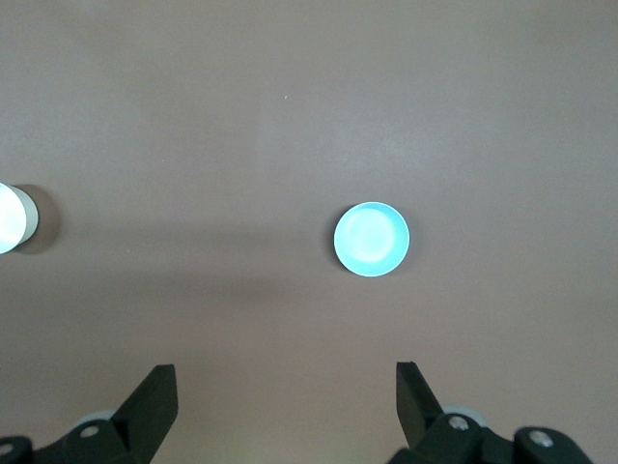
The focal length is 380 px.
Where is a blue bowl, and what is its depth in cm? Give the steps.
Position in the image: (372, 234)
Edges: (334, 239), (408, 239)
Size in the image = 408 - 334 = 74 px
Actual size ≈ 12.3 cm
Depth = focal length × actual size / size in the image = 380 × 12.3 / 74 = 63.2 cm
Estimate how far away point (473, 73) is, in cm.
59.9
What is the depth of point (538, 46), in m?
0.592
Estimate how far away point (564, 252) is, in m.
0.638
